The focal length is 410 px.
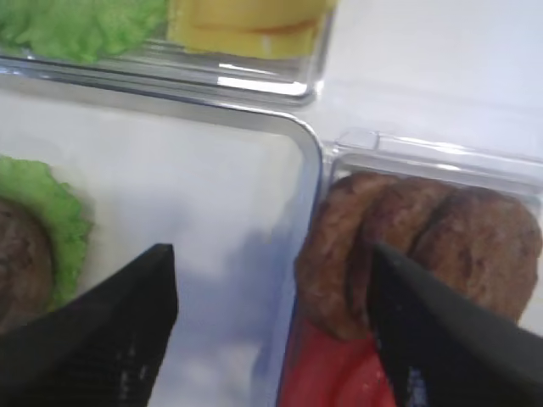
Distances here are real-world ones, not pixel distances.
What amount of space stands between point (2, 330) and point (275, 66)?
207 millimetres

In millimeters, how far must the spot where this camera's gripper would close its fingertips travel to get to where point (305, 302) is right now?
78

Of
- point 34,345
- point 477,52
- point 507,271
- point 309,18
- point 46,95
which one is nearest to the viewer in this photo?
point 34,345

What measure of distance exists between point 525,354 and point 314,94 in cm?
20.1

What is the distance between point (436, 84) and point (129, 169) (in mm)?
193

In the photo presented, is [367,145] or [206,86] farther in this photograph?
[206,86]

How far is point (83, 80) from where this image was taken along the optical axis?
23.0 cm

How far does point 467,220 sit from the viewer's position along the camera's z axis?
0.195 meters

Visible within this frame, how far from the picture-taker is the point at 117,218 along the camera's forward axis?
0.870 feet

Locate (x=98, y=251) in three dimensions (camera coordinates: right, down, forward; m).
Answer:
(-0.113, 0.039, 0.268)

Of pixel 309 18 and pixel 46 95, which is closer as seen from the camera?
pixel 309 18

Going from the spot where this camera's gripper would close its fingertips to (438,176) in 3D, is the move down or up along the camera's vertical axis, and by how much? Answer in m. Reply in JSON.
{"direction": "up", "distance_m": 0.032}

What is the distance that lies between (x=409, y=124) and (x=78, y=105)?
20.3 cm

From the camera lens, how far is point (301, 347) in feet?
0.722

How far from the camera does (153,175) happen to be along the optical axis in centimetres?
26.1

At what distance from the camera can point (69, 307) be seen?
3.19 inches

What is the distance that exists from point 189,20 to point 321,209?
119 mm

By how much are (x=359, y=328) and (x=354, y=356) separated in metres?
0.031

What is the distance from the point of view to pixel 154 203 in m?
0.262

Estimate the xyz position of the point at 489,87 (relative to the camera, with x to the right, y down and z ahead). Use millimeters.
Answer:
(124, -59, 240)

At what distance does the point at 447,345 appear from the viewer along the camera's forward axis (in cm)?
7.2

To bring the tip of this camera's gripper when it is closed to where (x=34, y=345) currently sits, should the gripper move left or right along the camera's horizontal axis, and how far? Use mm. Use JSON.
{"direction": "left", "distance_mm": 37}

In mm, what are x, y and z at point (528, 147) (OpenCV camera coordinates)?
(146, -25, 240)

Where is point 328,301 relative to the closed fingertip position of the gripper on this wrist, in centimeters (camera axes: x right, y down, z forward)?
(2.6, 2.6, 6.9)

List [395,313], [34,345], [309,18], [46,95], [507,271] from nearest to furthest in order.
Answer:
[34,345] → [395,313] → [309,18] → [507,271] → [46,95]

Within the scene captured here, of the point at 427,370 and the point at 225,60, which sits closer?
the point at 427,370

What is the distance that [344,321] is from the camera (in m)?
0.196
